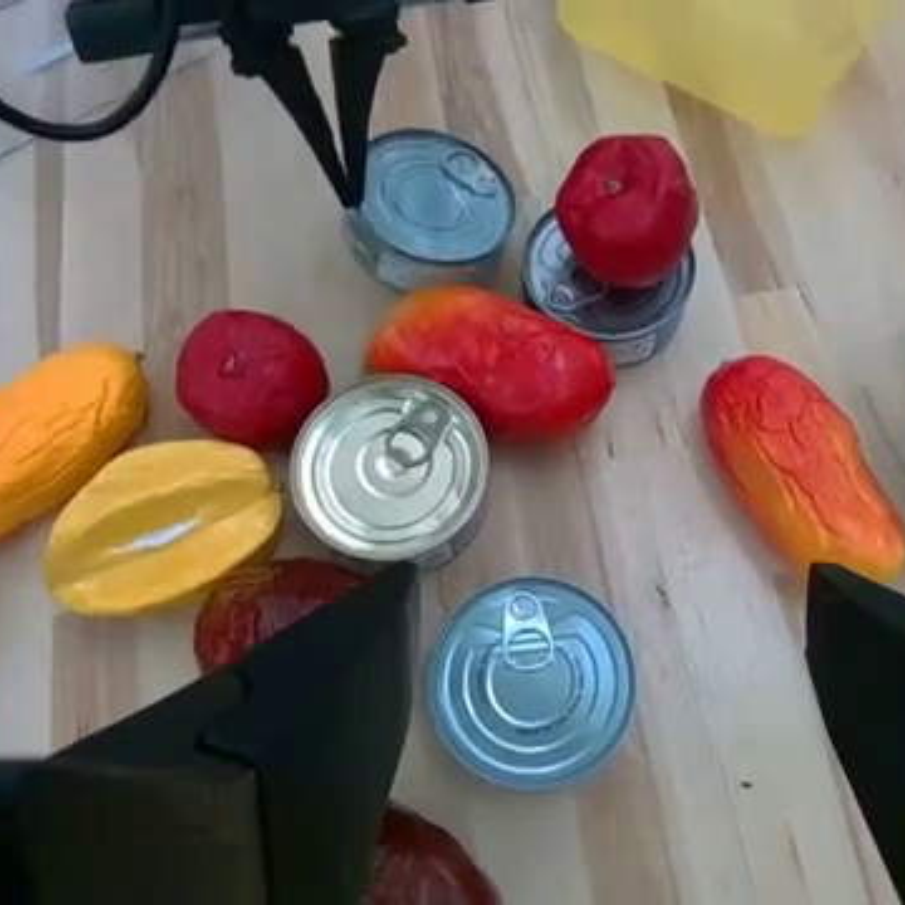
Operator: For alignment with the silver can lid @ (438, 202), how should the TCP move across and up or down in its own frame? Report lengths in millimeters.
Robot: Left: 63 millimeters and up: 32 millimeters.
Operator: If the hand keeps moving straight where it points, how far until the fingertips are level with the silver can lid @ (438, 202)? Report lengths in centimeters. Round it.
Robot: About 34 centimeters.
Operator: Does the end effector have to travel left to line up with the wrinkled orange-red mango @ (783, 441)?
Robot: No.
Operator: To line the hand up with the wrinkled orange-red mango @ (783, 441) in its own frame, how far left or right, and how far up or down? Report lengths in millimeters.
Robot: Right: 94 millimeters and down: 60 millimeters.
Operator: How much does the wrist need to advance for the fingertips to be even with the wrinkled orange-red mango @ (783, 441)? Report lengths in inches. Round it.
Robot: About 9 inches.
